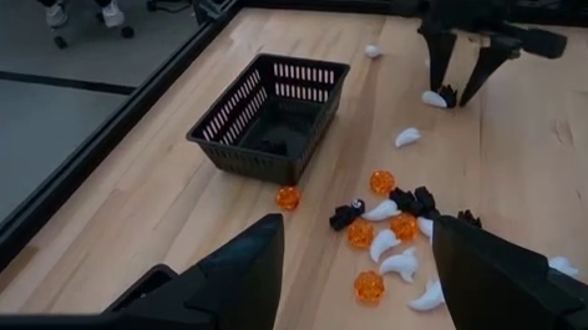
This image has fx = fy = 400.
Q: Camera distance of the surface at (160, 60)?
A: Around 2323 mm.
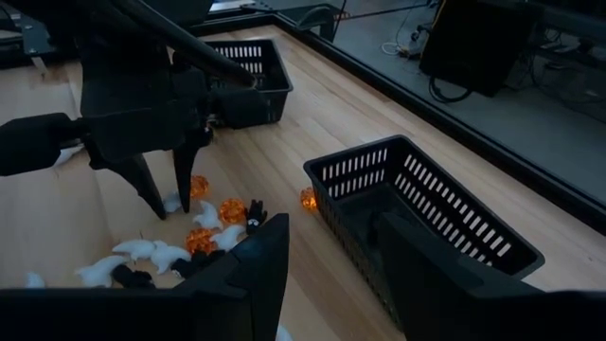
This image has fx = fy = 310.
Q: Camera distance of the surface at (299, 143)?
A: Around 371 mm.
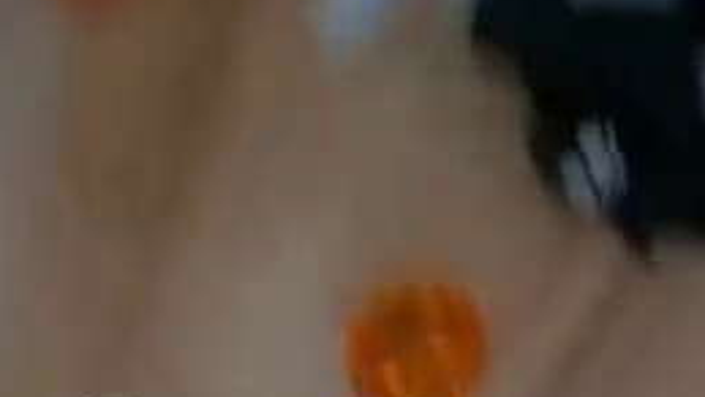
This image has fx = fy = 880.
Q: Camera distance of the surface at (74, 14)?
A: Around 125 mm.
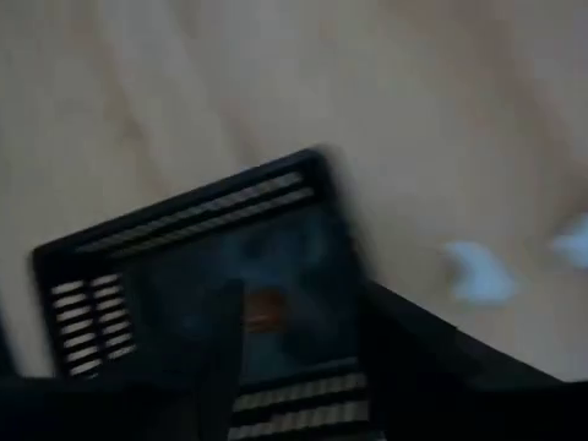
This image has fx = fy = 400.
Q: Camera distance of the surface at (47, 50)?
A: Around 243 mm.
